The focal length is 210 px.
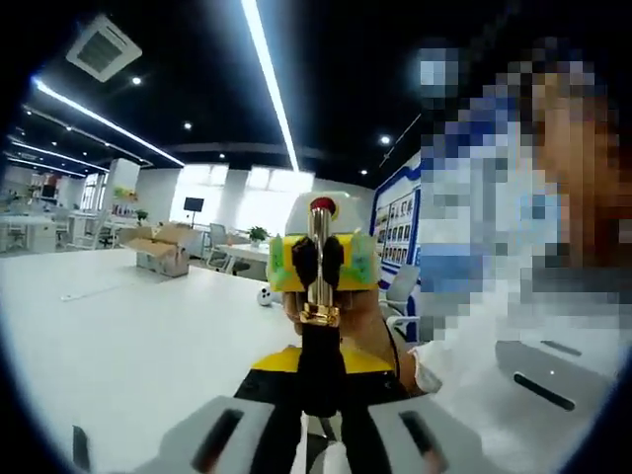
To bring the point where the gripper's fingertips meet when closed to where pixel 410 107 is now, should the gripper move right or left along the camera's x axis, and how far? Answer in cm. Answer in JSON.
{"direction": "right", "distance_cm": 124.7}

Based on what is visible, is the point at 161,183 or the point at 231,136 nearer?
the point at 231,136

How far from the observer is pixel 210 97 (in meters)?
2.273

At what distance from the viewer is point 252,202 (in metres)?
4.904

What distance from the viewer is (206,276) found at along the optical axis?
0.787 meters

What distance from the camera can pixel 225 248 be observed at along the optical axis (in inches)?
86.25

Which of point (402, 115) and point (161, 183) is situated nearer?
point (402, 115)

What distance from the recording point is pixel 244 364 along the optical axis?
0.977 ft

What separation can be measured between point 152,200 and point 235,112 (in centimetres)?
399.7

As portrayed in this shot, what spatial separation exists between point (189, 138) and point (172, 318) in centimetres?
488.2

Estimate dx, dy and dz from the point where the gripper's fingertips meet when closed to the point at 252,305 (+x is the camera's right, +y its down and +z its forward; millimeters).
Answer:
(-207, 120, 469)

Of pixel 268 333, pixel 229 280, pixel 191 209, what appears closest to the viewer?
pixel 268 333

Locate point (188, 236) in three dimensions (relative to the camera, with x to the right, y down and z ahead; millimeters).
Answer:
(-563, -55, 752)

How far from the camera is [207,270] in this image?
89.4 cm

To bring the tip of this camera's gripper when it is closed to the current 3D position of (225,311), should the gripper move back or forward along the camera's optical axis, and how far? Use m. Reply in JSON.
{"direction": "forward", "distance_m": 0.374}

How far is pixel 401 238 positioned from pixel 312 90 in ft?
8.242

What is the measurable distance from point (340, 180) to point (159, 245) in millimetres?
5050

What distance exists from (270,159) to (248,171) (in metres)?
0.734

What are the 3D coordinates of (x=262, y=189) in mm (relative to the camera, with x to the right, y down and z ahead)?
(-1481, -1514, 4936)

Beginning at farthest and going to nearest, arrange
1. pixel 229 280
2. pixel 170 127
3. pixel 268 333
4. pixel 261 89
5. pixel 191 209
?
pixel 191 209, pixel 170 127, pixel 261 89, pixel 229 280, pixel 268 333

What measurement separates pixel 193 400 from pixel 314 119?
142.95 inches

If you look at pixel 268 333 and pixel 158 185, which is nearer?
pixel 268 333

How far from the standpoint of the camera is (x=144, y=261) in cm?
63.6

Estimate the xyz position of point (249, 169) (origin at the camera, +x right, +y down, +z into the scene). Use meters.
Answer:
(-1.911, -2.130, 5.025)

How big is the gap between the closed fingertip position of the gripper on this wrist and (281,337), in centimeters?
35.4

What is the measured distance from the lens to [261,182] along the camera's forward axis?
16.226 ft

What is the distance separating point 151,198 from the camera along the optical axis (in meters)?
4.505
